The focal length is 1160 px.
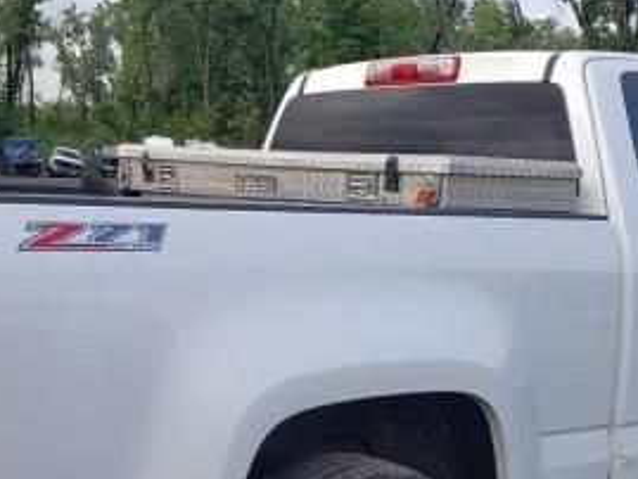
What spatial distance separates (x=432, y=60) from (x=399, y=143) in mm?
326

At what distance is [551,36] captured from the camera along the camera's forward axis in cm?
5426

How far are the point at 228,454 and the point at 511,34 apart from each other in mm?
52470

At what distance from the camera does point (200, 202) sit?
8.75 feet

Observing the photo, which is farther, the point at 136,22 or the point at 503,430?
the point at 136,22

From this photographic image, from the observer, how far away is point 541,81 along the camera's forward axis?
12.7 feet

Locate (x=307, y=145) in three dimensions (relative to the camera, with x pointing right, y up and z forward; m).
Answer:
(-0.05, 0.38, 4.74)

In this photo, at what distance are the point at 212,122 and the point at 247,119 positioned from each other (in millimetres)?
1658

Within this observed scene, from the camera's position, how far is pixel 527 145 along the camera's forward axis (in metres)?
3.89

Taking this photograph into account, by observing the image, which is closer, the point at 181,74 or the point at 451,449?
the point at 451,449

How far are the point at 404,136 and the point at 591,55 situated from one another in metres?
0.81

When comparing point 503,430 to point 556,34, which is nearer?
point 503,430

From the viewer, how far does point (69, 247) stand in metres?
2.40

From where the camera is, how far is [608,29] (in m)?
51.9

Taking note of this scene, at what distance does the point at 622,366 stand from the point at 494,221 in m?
0.67

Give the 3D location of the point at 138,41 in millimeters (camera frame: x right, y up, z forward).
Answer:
(-8819, 9638, 57738)

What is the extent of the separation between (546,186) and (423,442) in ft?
2.83

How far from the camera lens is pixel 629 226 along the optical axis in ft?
11.6

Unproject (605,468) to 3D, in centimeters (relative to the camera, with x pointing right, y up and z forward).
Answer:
(87, -70, 348)

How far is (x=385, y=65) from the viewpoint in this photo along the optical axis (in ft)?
14.8

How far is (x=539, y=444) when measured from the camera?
328cm
